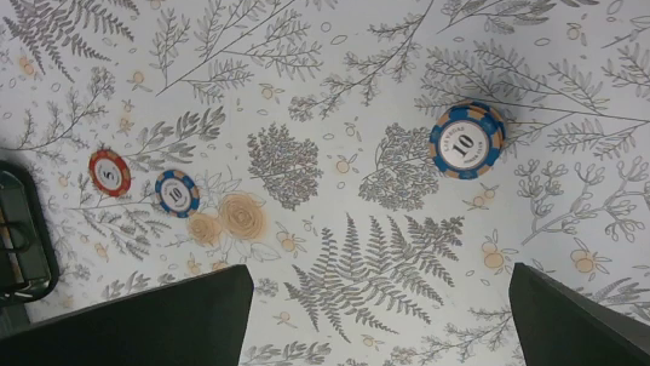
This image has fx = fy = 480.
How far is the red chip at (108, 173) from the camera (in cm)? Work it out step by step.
True size ≈ 3.9 cm
Opposite edges: (100, 151), (118, 196)
Apparent size = √((118 − 100)² + (196 − 151)²) = 48 px
Depth = focal length × true size / apparent size = 480 × 3.9 / 48 = 39.0 cm
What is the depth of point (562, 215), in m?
0.300
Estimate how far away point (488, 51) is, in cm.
27.8
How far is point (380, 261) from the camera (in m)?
0.350
